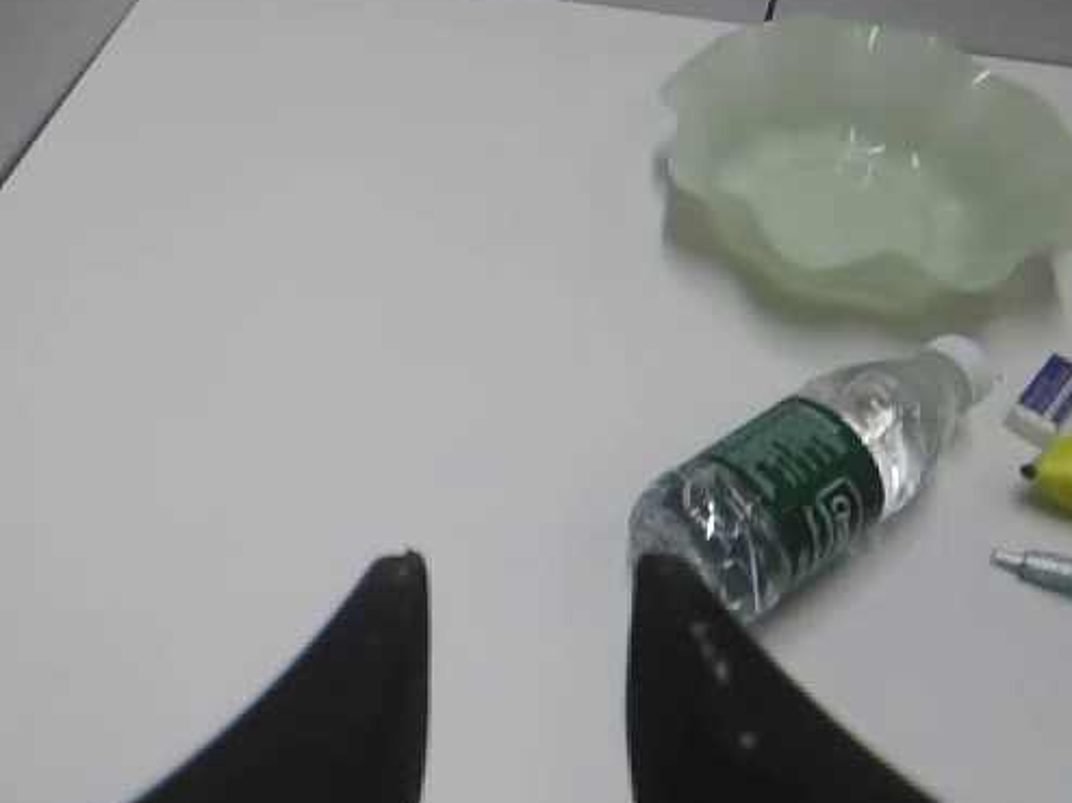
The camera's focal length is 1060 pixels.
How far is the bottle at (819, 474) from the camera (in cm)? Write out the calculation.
Actual span ~ 5.8 cm
Edges: (775, 405), (862, 540)
Span in the image = sqrt((862 - 775)**2 + (540 - 405)**2) = 161 px
Depth = focal length * actual span / span in the image = 1060 * 5.8 / 161 = 38.2 cm
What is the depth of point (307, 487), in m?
0.440
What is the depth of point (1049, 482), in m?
0.443
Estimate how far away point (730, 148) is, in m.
0.603
